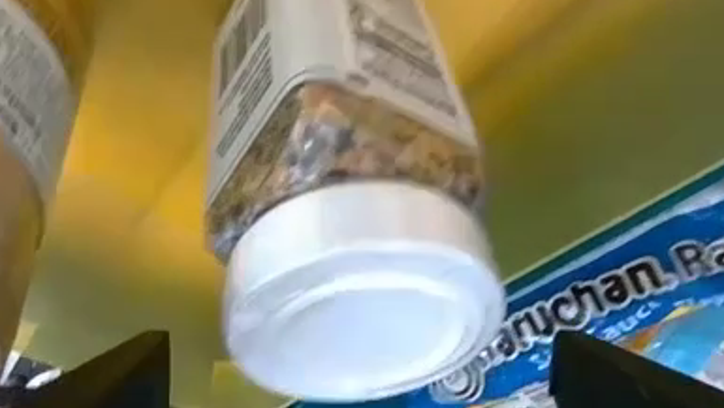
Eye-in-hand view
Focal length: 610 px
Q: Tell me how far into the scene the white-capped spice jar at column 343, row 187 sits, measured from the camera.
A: 9.9 cm
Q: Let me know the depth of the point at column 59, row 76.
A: 11.1 cm
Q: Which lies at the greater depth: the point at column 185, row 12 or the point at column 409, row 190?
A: the point at column 185, row 12
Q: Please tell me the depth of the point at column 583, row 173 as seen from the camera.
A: 16.7 cm
